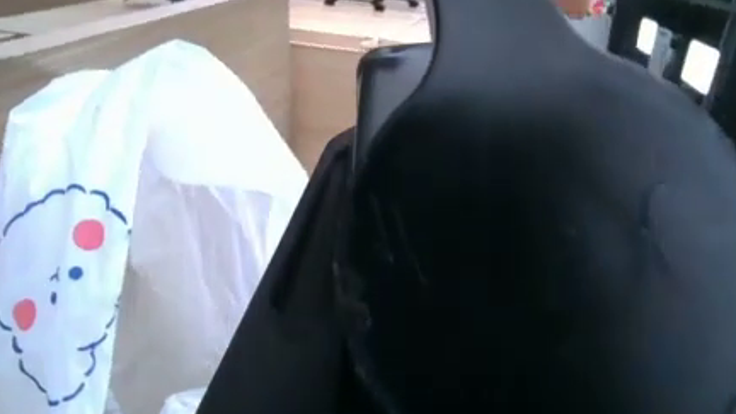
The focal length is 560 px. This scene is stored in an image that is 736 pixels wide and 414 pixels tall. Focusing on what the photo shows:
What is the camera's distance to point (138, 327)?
451mm

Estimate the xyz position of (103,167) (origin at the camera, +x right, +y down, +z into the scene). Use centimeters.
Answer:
(-11.9, -1.8, 25.9)

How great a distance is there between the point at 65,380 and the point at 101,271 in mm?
52

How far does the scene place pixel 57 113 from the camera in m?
0.264

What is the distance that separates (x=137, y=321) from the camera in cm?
44.9

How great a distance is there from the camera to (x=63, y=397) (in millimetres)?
264

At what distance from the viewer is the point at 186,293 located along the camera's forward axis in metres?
0.440

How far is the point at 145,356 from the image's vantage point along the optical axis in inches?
18.01

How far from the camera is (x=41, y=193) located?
25.9 cm

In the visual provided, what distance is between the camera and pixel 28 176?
0.261 metres

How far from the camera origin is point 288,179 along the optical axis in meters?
0.361

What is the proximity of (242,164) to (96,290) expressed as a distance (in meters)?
0.113

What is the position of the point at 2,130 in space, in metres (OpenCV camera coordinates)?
(-0.195, -0.041, 0.307)

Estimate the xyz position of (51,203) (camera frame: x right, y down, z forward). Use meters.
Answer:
(-0.141, -0.002, 0.258)
